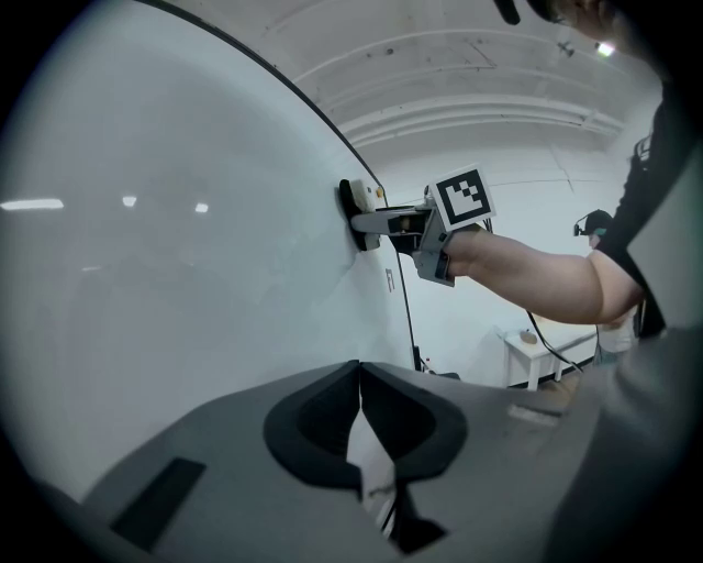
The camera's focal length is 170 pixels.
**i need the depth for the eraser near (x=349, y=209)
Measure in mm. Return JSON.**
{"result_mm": 251}

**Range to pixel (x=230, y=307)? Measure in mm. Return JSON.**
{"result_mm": 92}

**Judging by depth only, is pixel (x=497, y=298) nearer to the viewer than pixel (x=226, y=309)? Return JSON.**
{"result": false}

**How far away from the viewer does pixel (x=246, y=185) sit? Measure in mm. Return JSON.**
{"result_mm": 110}

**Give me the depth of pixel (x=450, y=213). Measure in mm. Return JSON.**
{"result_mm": 171}

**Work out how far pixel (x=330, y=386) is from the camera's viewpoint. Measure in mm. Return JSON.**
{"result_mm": 73}

